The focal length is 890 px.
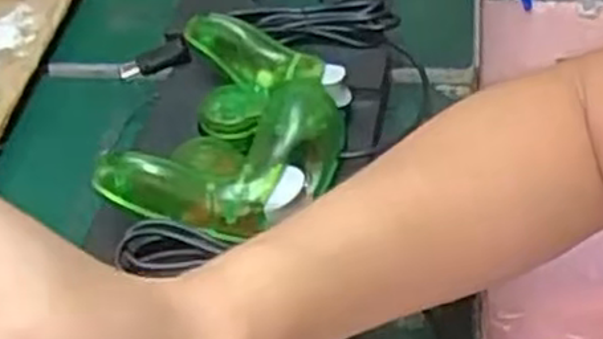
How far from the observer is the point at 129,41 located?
2.096 ft

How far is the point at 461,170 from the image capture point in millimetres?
360

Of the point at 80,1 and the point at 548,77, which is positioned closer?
the point at 548,77

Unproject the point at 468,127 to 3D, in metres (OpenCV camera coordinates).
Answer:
(0.071, -0.018, 0.374)

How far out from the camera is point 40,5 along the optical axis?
0.64 meters

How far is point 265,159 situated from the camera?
1.469ft

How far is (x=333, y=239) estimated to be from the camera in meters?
0.31

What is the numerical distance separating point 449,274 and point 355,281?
0.06 m

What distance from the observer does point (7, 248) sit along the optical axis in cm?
22.9

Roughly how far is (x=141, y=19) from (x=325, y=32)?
167 millimetres

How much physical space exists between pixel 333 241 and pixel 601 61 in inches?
6.86

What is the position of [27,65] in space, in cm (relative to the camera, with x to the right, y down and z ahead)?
(-17.1, -6.7, 60.1)

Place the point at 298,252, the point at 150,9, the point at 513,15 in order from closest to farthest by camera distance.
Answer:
1. the point at 298,252
2. the point at 150,9
3. the point at 513,15

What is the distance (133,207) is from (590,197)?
0.21 m

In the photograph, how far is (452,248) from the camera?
36.0 cm

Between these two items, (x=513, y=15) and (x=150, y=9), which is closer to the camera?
(x=150, y=9)

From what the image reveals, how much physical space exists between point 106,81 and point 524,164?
325 millimetres

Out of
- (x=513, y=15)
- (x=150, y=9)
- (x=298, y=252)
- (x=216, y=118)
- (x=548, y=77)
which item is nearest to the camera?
(x=298, y=252)

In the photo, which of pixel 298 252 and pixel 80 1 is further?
pixel 80 1

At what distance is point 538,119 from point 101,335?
223 millimetres

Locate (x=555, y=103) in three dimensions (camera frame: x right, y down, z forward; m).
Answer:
(0.114, -0.029, 0.389)

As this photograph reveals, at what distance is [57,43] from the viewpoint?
643mm

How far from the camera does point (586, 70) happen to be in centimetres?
40.1
